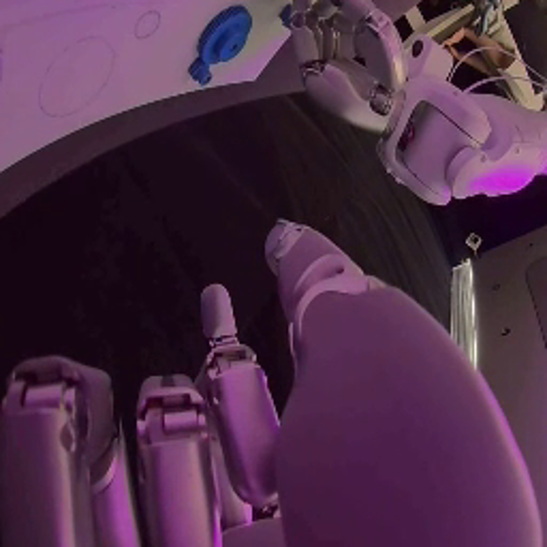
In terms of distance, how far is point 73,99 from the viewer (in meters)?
0.200

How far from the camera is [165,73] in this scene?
27.6cm

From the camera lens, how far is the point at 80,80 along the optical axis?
0.623 ft

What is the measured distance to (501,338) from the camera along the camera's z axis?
1689mm

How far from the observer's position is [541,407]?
1154mm

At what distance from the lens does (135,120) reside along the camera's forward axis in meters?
0.324

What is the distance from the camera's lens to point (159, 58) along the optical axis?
9.79 inches

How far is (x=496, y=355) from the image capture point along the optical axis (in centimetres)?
163.1

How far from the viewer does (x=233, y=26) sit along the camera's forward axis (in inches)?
10.53
